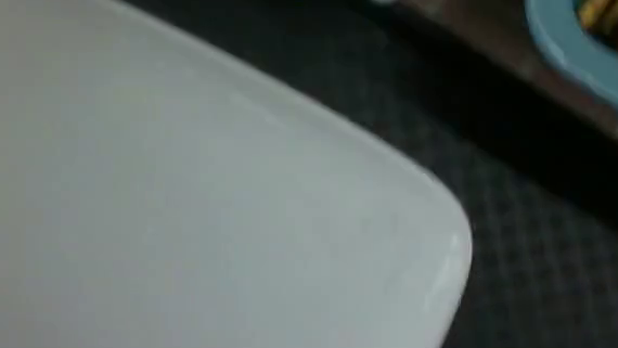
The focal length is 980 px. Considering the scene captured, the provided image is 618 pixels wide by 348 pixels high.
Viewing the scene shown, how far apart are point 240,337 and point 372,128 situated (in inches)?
3.60

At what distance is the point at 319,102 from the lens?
1.200 ft

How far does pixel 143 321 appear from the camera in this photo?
13.98 inches

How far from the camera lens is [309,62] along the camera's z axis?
367mm

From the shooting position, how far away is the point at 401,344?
1.188ft

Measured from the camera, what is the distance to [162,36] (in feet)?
1.16

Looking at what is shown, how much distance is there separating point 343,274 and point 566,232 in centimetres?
8.8

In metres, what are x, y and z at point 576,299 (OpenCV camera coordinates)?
(0.102, 0.048, 0.376)

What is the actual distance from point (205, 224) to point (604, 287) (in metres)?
0.15

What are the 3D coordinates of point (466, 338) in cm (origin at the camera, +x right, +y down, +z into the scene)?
(5.9, 6.2, 36.9)

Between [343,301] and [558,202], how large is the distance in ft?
0.30

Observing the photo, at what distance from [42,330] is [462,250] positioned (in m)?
0.15

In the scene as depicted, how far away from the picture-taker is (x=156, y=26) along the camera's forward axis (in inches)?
13.96

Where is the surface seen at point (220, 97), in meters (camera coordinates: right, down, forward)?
(-0.032, -0.028, 0.358)

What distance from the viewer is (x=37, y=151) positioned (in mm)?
351

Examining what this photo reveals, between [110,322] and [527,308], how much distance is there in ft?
0.51

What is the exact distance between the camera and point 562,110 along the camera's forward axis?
37.5 cm

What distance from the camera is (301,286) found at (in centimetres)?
36.1
